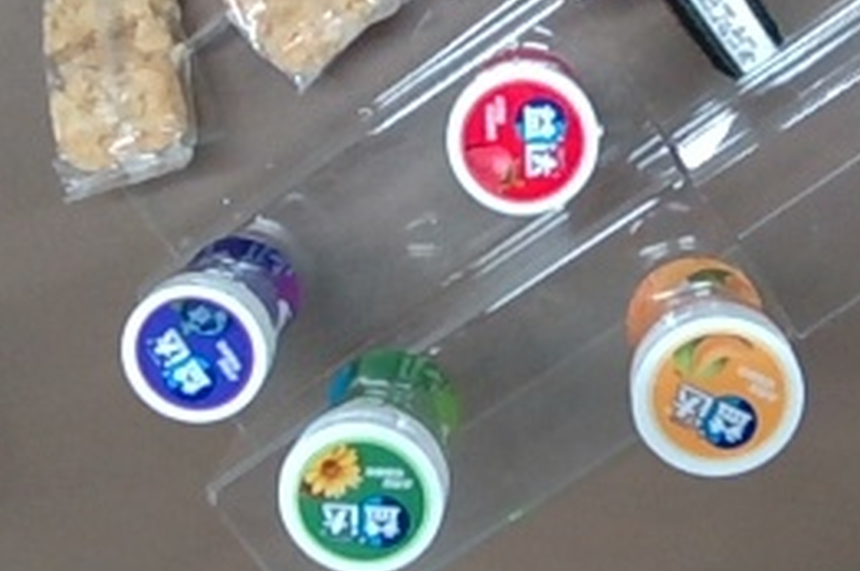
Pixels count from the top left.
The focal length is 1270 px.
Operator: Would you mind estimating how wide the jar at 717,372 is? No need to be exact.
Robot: Somewhere near 2 inches.
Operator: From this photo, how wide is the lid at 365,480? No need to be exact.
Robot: I'd say 2 inches.
